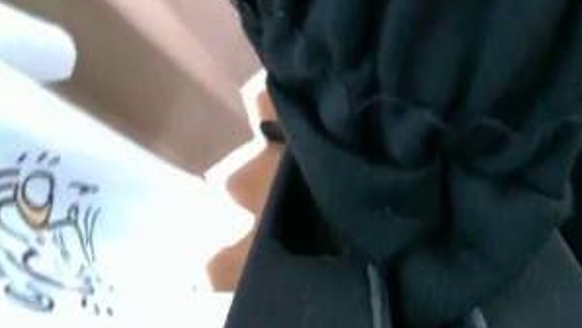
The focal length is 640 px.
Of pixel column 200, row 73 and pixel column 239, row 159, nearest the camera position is pixel column 200, row 73.
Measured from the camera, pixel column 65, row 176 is 62.7 centimeters away.
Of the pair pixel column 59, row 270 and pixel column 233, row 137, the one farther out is pixel column 233, row 137.
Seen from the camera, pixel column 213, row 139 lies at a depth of 121.2 centimeters.
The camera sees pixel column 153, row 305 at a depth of 62.1 centimeters.
